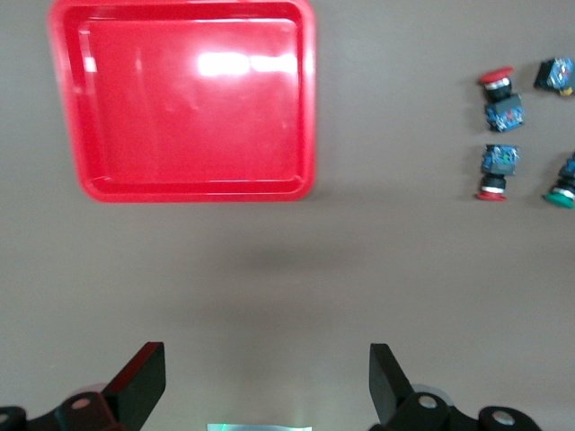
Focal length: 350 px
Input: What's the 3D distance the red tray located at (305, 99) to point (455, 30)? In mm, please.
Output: 218
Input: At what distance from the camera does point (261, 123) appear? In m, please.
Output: 0.490
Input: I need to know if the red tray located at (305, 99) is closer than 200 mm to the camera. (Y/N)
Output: N
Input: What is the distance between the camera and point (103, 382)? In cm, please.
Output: 61.6
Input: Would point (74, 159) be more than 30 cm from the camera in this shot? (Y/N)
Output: Y
